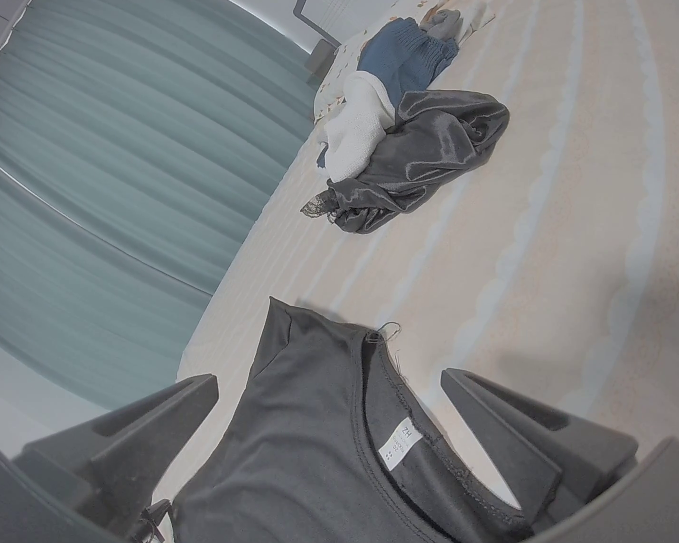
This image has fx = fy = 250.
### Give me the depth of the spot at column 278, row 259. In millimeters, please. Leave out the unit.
555

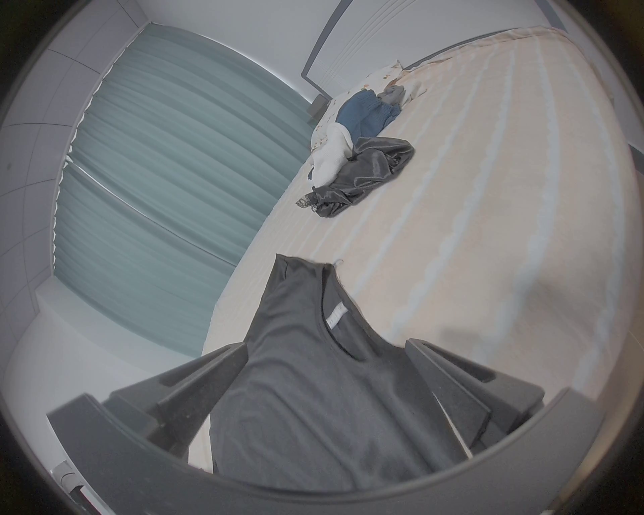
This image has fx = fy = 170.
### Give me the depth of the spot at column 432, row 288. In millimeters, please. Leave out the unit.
143

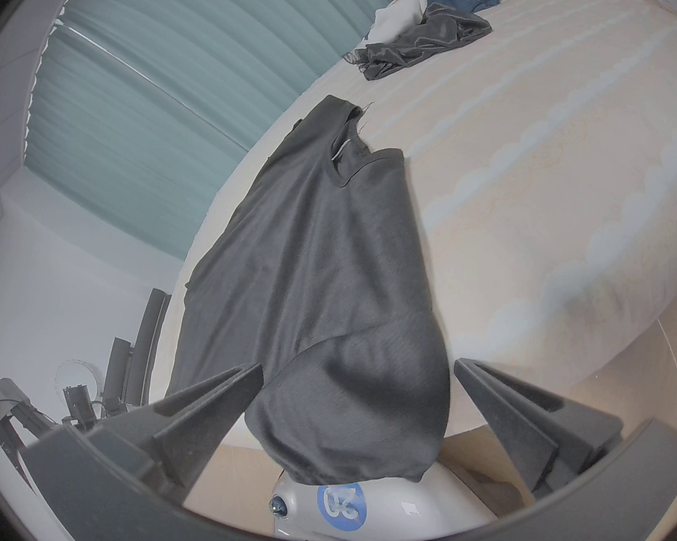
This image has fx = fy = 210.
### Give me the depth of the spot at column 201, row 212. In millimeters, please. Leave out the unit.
1882

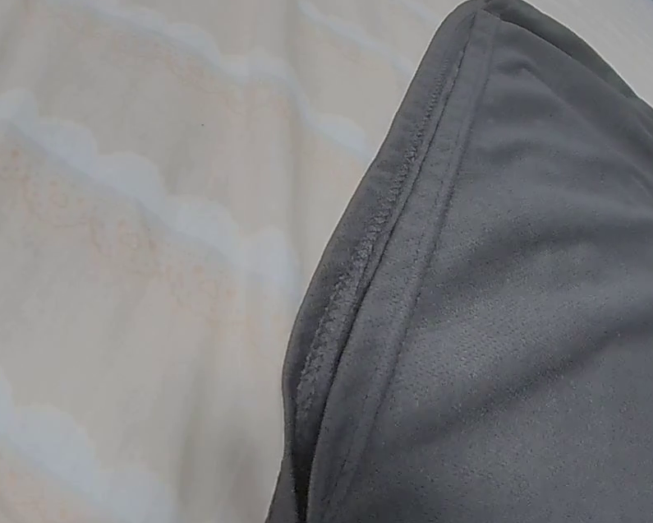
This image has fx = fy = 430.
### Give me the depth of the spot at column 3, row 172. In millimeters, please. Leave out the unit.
116

